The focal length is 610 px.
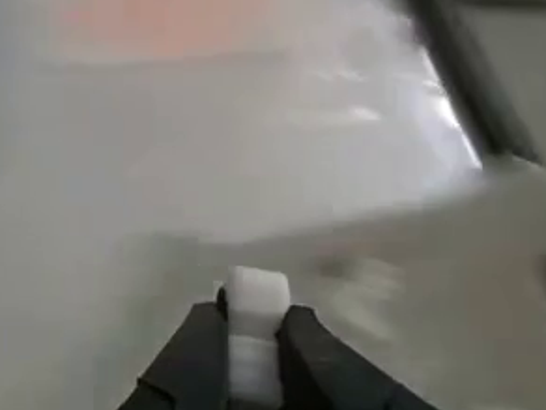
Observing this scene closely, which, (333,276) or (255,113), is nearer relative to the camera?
(333,276)

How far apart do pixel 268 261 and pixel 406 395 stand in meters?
0.22

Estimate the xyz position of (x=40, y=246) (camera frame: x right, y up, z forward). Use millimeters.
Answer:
(-100, -18, 254)

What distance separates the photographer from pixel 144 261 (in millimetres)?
269

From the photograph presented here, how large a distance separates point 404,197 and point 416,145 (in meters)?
0.04

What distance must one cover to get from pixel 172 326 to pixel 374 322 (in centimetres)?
9.3

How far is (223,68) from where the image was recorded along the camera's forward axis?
33.9cm

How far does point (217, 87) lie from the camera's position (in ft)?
1.09

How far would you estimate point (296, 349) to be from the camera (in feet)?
0.29

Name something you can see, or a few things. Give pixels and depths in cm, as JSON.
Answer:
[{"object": "small white trinket", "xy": [258, 296], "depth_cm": 9.8}]

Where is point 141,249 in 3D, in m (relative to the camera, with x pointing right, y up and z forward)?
(-0.060, -0.020, 0.271)

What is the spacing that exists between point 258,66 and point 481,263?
0.16m

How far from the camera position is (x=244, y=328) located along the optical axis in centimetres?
9.5

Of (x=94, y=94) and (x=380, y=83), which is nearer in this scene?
(x=94, y=94)

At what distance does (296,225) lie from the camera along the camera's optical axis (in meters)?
0.31

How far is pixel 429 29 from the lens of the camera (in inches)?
16.53

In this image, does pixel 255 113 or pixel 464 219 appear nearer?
pixel 464 219

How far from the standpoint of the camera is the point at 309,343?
90mm
